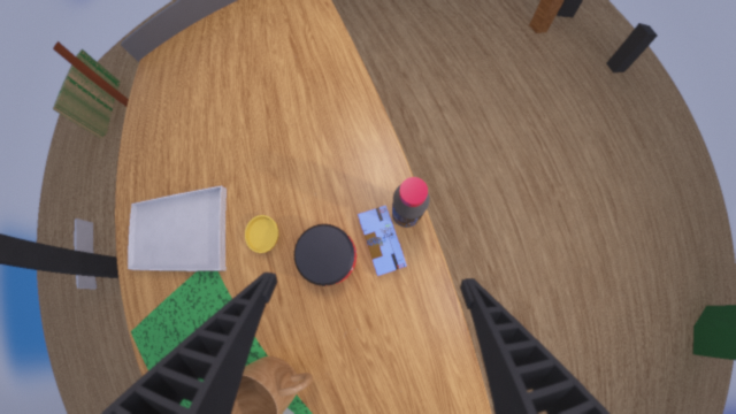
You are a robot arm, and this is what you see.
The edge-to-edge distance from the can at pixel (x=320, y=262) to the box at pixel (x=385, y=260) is 2 cm.
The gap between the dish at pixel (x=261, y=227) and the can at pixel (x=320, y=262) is 4 cm.
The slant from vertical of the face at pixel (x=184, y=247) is 90 degrees.
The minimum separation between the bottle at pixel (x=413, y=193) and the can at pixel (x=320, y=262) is 7 cm.
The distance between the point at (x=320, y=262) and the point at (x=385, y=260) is 9 cm.
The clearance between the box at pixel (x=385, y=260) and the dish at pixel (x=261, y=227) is 12 cm.
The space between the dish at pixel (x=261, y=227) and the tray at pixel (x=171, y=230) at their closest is 5 cm.
